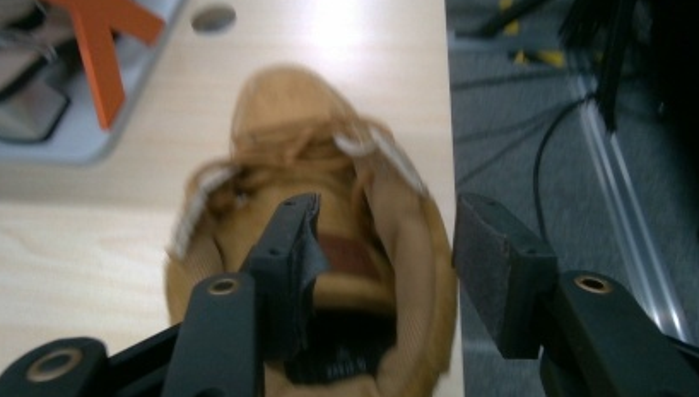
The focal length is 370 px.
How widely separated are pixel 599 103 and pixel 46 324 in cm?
139.9

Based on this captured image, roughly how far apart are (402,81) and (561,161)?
38.04 inches

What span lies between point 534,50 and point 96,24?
1389mm

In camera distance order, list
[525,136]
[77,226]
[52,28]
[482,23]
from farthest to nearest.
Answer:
[482,23] → [525,136] → [52,28] → [77,226]

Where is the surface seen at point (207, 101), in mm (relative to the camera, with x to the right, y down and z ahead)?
(-133, -91, 348)

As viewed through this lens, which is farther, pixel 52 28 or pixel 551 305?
pixel 52 28

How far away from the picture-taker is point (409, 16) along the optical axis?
384 mm

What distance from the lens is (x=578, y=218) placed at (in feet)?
3.37

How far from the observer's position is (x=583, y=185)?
3.505 feet

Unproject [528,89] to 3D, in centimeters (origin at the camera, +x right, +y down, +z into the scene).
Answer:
(60.1, -36.4, 123.4)

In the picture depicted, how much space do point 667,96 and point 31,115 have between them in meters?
1.53

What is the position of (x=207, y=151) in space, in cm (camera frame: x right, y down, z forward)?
(-12.2, -4.0, 32.1)

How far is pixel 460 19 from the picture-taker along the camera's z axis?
139.6 centimetres

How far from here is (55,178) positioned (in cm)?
31.8

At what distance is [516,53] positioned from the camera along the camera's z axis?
131.1 cm

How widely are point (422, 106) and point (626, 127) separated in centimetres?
115.6

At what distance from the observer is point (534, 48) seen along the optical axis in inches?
51.80

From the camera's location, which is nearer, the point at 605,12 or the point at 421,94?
the point at 421,94

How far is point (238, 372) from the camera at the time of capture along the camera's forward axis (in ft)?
0.16

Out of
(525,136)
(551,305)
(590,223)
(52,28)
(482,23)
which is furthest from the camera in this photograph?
(482,23)

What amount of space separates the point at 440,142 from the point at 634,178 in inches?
42.21

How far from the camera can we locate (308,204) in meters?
0.10

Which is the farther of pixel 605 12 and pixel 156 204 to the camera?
pixel 605 12
